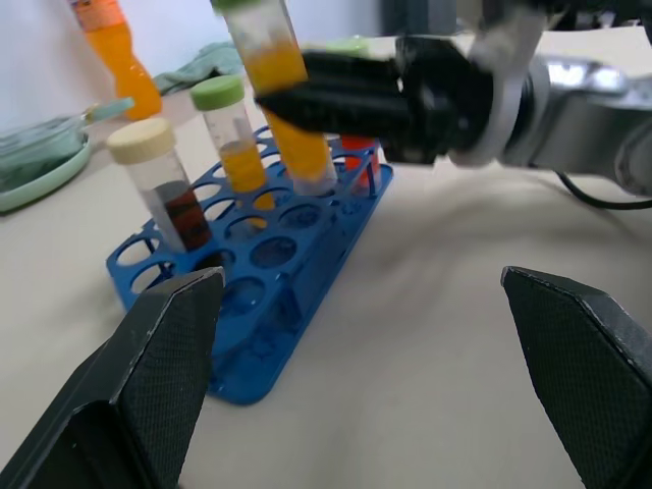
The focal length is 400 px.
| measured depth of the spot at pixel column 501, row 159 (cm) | 23.5 |
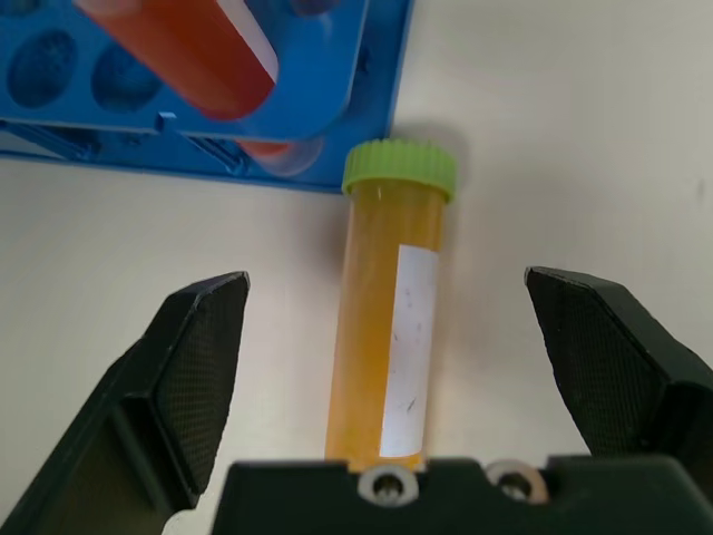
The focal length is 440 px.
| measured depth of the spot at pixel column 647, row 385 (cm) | 6.4 |
